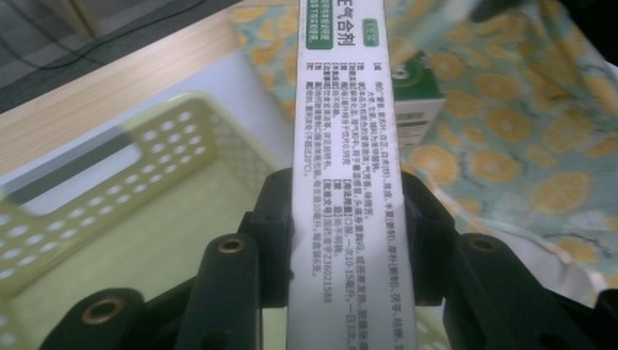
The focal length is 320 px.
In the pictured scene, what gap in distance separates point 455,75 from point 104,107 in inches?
16.33

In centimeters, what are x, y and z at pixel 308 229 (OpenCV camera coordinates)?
(0.0, 1.4, 8.2)

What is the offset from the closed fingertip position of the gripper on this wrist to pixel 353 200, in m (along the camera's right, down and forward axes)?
(0.002, 0.000, -0.028)

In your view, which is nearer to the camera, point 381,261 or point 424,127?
point 381,261

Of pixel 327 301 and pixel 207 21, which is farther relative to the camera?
pixel 207 21

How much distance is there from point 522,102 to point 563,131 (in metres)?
0.053

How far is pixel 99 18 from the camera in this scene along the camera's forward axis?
1307mm

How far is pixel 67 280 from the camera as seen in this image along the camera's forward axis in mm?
247

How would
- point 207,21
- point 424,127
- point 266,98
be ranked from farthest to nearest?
point 207,21 > point 266,98 > point 424,127

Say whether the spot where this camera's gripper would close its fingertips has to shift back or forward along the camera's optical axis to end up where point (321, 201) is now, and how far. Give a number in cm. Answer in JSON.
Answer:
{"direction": "back", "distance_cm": 2.7}

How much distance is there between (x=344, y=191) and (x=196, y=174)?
24.5 cm

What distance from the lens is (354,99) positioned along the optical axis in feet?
0.316

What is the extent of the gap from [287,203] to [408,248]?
3.3 centimetres

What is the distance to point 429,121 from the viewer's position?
11.80 inches

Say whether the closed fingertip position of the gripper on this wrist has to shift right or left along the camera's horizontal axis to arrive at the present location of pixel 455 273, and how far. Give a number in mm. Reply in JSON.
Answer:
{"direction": "right", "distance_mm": 22}

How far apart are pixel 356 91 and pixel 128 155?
21.3 cm

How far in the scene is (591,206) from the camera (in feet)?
1.020

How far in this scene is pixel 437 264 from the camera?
0.077 meters

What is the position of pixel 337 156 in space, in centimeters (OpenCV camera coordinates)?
(0.8, -0.5, 9.0)

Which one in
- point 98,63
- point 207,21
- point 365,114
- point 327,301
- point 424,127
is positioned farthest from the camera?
point 98,63

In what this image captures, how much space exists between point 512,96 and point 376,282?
39.7 centimetres

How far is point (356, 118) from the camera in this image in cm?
9.4

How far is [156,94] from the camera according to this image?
0.361 m

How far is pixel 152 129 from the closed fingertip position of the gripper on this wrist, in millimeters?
188

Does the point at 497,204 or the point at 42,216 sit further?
the point at 497,204

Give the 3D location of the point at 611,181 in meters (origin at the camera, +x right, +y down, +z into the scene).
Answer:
(0.315, 0.008, 0.325)

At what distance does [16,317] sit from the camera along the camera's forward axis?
0.231 meters
